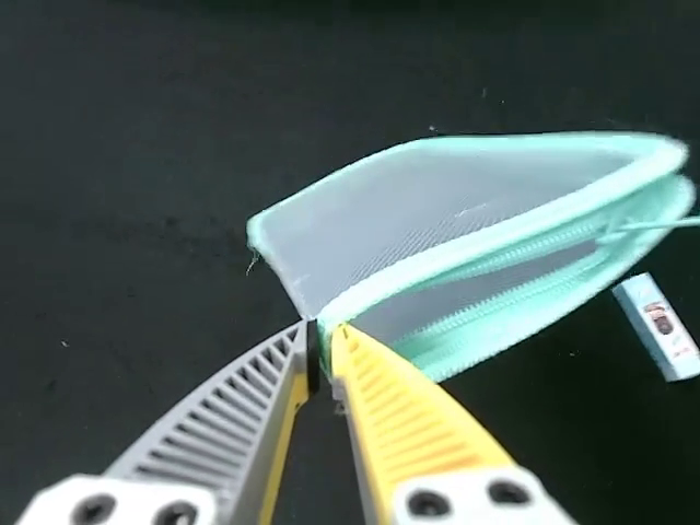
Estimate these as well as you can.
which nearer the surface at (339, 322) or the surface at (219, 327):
the surface at (339, 322)
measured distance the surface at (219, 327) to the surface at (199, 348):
1.7 cm
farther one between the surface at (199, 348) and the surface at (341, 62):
the surface at (341, 62)
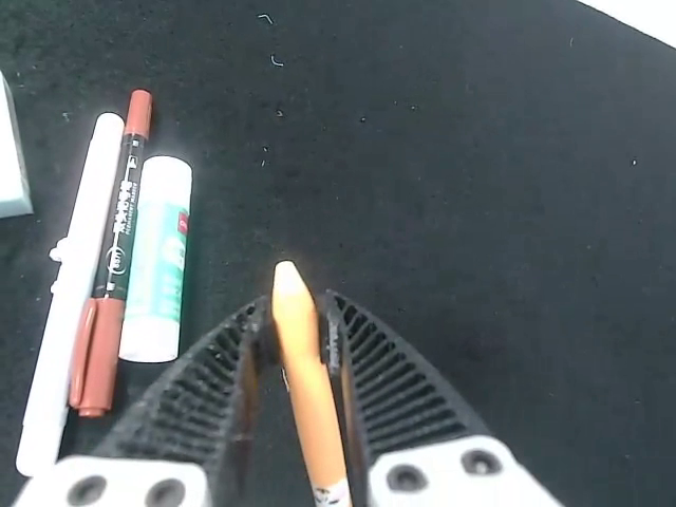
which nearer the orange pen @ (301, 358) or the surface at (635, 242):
the orange pen @ (301, 358)
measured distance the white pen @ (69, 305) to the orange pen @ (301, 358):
9.3 cm
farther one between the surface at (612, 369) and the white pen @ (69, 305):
the surface at (612, 369)
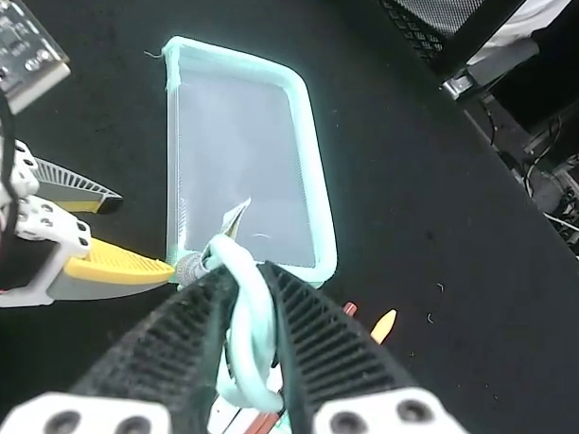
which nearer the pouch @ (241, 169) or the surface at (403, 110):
the pouch @ (241, 169)
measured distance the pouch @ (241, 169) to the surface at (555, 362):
32.3 cm
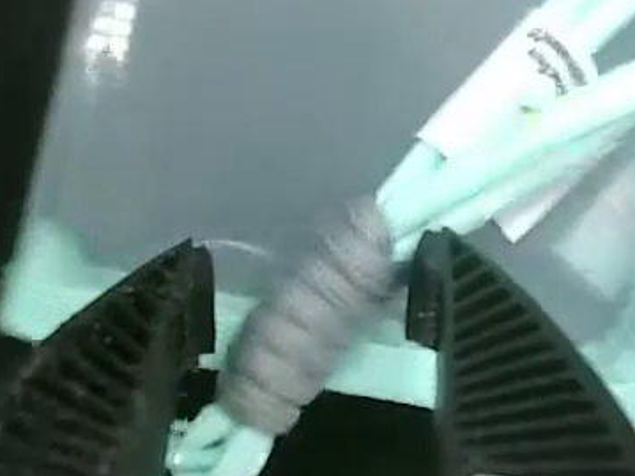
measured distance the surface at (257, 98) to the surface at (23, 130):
4.5 cm
